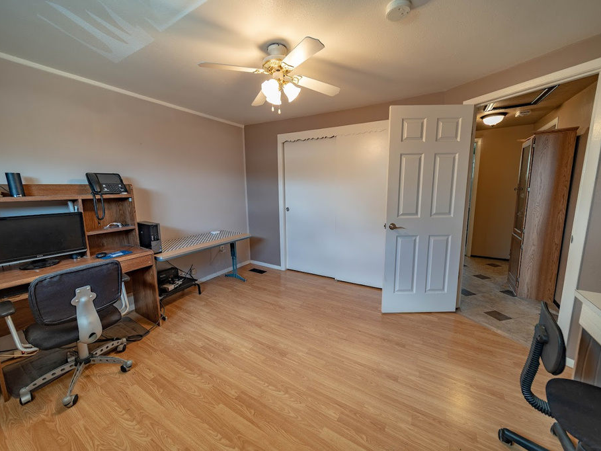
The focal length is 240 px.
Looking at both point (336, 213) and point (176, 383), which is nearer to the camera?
point (176, 383)

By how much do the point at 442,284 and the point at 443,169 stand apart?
1188mm

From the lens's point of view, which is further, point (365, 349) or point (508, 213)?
point (508, 213)

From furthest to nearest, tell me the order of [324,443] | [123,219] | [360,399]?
[123,219]
[360,399]
[324,443]

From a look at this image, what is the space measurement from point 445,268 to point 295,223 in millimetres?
2101

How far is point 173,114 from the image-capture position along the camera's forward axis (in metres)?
2.88

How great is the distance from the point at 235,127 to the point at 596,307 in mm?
4059

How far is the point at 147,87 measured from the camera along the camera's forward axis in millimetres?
2347

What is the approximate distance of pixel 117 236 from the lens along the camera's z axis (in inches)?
97.9

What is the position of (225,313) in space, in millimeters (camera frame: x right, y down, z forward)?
(-808, 954, 2563)

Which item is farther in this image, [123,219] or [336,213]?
[336,213]

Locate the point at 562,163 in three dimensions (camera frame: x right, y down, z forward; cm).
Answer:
(276, -65, 245)

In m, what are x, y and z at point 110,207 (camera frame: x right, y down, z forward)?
(-1.93, -0.19, 2.41)

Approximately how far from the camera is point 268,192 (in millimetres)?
3831

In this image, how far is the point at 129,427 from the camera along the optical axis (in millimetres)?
1373

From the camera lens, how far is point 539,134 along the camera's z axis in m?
2.52

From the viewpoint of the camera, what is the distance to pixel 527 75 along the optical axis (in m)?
1.84

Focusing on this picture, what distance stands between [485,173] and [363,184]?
107 inches

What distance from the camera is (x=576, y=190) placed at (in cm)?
238

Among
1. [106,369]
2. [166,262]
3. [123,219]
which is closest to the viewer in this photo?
[106,369]

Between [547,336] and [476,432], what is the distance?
30.1 inches

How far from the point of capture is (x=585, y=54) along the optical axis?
5.10 ft

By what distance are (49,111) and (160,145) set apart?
908 millimetres
